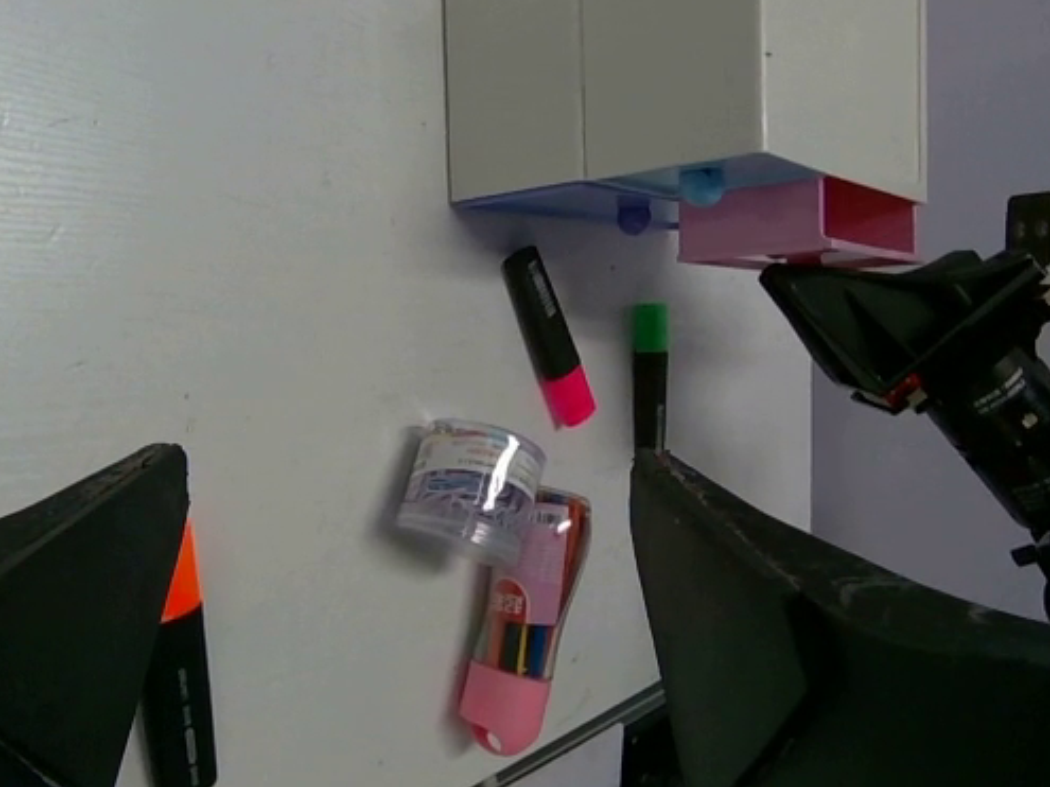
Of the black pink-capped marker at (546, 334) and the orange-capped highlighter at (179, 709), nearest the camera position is the orange-capped highlighter.
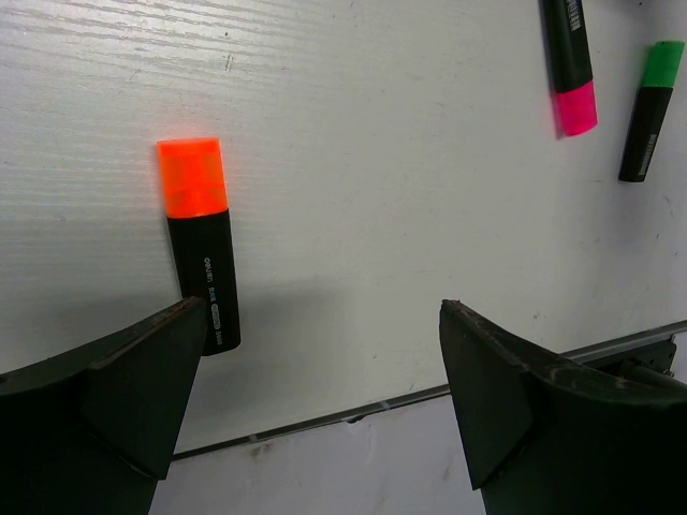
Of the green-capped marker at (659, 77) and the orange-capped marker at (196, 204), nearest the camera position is the orange-capped marker.
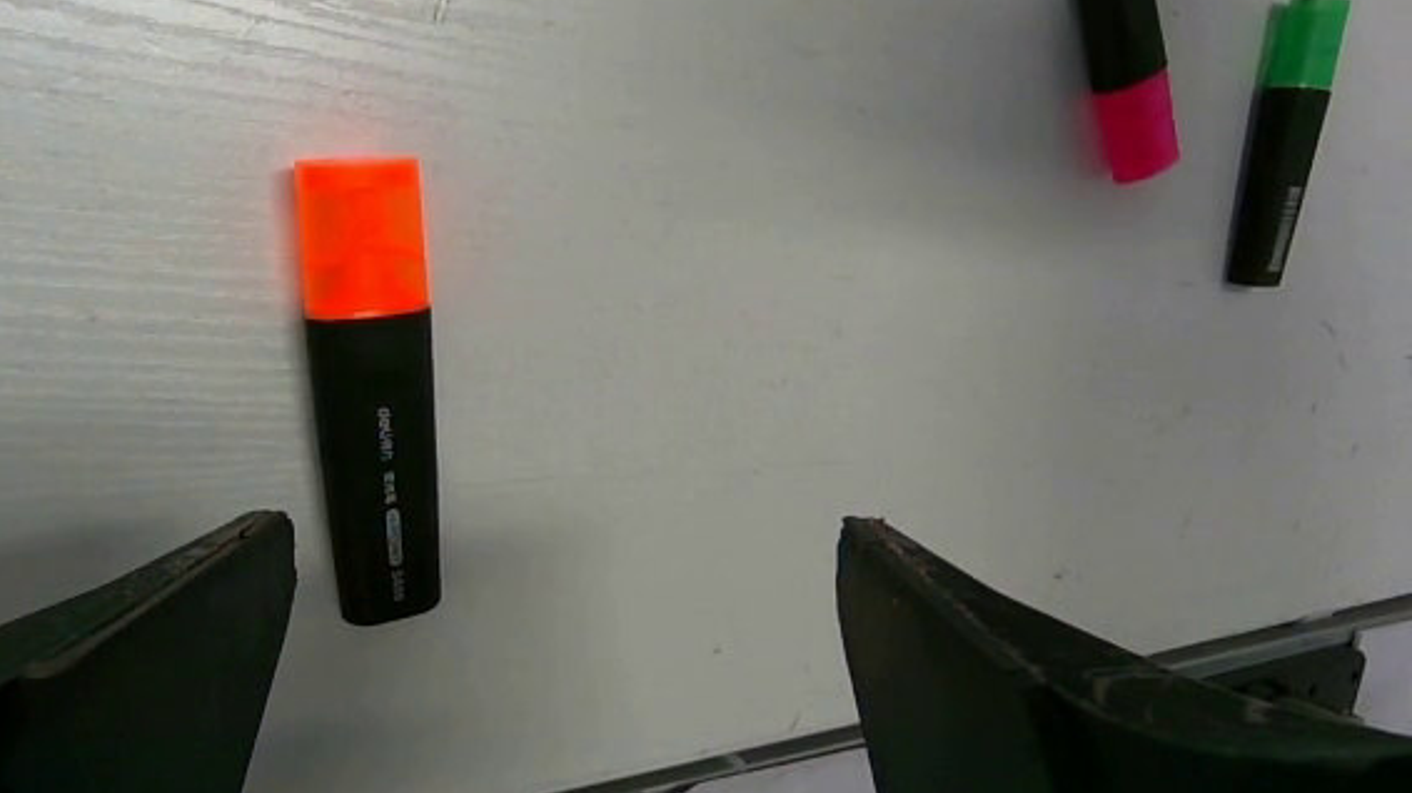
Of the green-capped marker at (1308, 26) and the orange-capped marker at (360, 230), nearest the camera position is the orange-capped marker.
